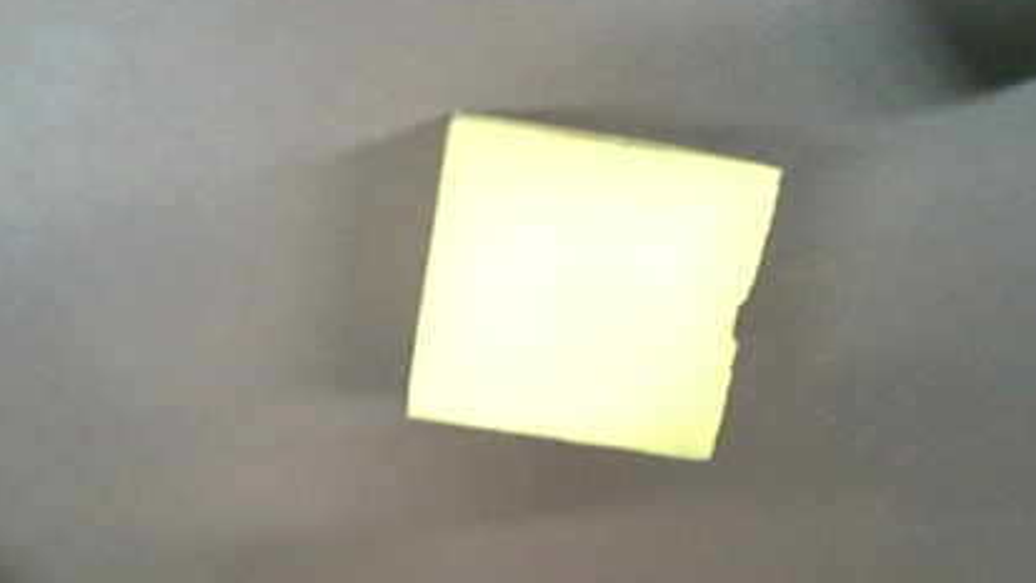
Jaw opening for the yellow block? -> I'd say 0.060 m.
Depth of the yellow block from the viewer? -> Roughly 0.185 m.
